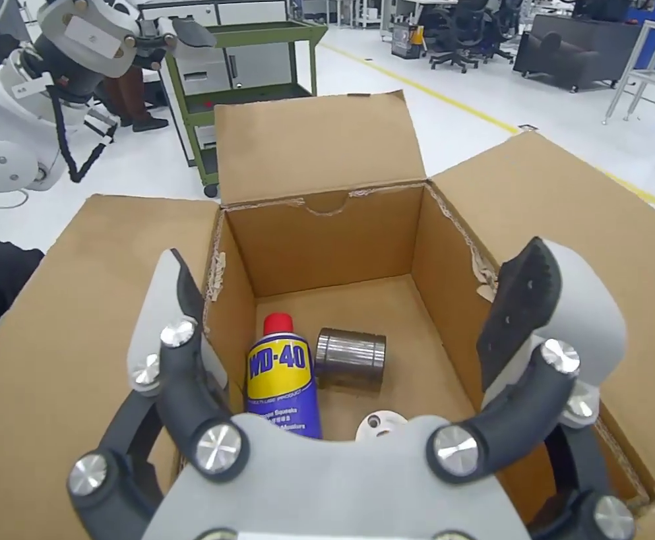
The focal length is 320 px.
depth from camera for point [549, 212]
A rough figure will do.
24 centimetres

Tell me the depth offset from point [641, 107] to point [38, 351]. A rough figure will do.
-234 centimetres

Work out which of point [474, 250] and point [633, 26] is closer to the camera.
Point [474, 250]

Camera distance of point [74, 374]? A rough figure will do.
21 centimetres

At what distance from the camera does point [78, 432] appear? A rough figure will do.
19 centimetres

